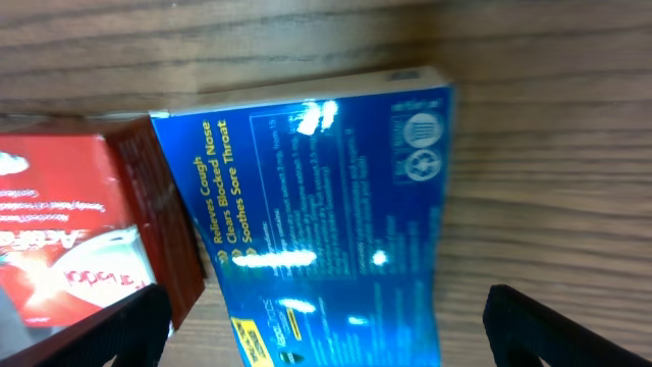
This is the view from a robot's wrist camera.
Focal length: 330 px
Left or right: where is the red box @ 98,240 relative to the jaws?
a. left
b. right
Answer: a
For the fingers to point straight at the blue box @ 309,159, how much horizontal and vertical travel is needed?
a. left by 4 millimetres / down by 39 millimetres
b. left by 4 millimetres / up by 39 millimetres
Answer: b
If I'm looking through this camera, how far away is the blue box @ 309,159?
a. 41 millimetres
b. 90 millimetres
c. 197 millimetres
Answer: b
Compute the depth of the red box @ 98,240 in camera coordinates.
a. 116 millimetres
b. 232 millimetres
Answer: a
